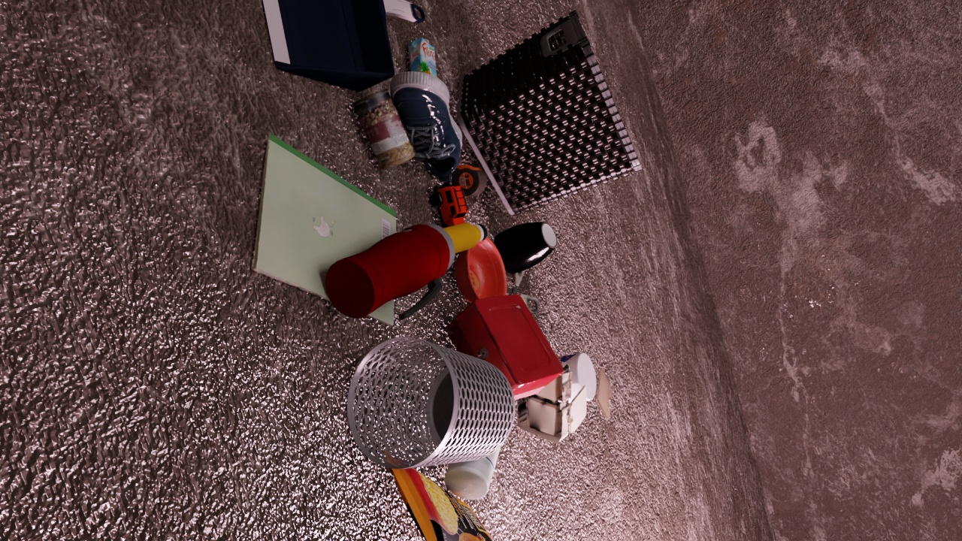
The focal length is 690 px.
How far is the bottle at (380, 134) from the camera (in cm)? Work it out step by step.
Edges: (368, 94), (398, 165)
Actual size ≈ 11.2 cm
Size in pixels = sqrt((398 - 368)^2 + (165 - 94)^2) = 77 px
Depth = focal length * actual size / size in pixels = 690 * 11.2 / 77 = 100.4 cm
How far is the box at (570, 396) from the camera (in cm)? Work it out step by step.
Edges: (602, 368), (538, 436)
Actual size ≈ 16.2 cm
Size in pixels = sqrt((602 - 538)^2 + (436 - 368)^2) = 93 px
Depth = focal length * actual size / size in pixels = 690 * 16.2 / 93 = 120.2 cm
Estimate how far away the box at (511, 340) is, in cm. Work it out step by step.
Edges: (472, 303), (539, 391)
Actual size ≈ 17.4 cm
Size in pixels = sqrt((539 - 472)^2 + (391 - 303)^2) = 111 px
Depth = focal length * actual size / size in pixels = 690 * 17.4 / 111 = 108.2 cm
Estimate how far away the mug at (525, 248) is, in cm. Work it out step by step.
Edges: (501, 256), (555, 233)
Actual size ≈ 11.1 cm
Size in pixels = sqrt((555 - 501)^2 + (256 - 233)^2) = 59 px
Depth = focal length * actual size / size in pixels = 690 * 11.1 / 59 = 129.8 cm
